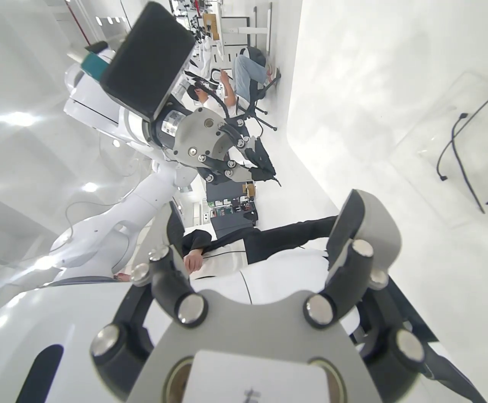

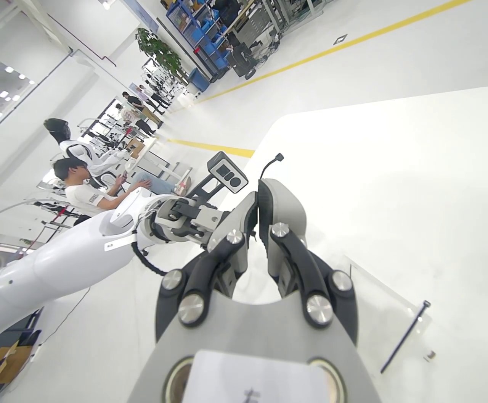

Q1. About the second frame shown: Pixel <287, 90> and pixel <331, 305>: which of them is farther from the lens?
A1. pixel <287, 90>

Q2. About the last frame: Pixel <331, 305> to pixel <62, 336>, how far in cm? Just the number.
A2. 413.7

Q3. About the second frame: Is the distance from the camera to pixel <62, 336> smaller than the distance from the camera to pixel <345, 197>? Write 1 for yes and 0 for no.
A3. 0

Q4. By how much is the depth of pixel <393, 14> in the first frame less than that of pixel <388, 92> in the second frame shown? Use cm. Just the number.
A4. 104.8

